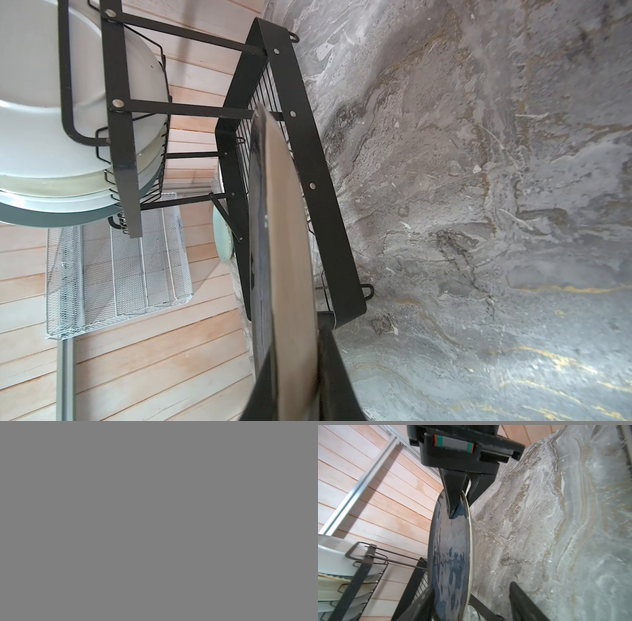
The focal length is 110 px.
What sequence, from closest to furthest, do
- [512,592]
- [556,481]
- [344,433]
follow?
[512,592]
[556,481]
[344,433]

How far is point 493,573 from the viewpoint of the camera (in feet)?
0.935

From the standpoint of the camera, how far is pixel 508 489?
1.231 feet

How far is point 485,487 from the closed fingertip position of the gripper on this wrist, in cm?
9.6

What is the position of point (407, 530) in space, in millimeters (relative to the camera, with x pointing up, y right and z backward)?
(-20, -353, -606)

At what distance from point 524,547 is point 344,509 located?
2.160 feet

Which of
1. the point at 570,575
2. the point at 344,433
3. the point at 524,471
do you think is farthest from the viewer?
the point at 344,433

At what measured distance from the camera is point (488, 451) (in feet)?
0.310

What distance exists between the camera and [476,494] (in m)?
0.128

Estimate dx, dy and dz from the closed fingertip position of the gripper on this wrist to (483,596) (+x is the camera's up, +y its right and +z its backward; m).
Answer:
(-0.116, 0.030, -0.184)

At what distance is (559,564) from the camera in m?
0.202

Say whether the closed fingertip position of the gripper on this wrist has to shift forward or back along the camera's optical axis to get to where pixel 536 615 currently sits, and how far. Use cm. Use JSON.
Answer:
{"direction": "back", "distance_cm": 3.4}

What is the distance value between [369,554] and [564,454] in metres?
0.545

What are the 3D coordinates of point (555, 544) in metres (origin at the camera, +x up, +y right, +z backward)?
(-0.035, 0.166, -0.218)

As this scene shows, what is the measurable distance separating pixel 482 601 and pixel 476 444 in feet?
0.991

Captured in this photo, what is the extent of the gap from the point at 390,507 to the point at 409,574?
0.343 meters

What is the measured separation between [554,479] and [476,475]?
26.9cm

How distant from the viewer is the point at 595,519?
19.3 cm

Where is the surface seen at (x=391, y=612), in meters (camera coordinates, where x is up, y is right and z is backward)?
(-0.390, -0.386, -0.530)

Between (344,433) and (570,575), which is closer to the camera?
(570,575)

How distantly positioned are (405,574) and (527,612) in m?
0.669

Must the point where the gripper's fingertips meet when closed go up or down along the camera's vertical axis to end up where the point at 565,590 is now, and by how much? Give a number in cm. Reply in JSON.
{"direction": "down", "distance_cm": 4.9}

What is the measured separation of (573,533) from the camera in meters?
0.206

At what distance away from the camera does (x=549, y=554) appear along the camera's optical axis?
0.219 m

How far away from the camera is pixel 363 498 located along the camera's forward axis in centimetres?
49.9

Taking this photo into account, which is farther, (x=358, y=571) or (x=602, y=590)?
(x=358, y=571)

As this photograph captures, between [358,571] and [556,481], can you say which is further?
[556,481]
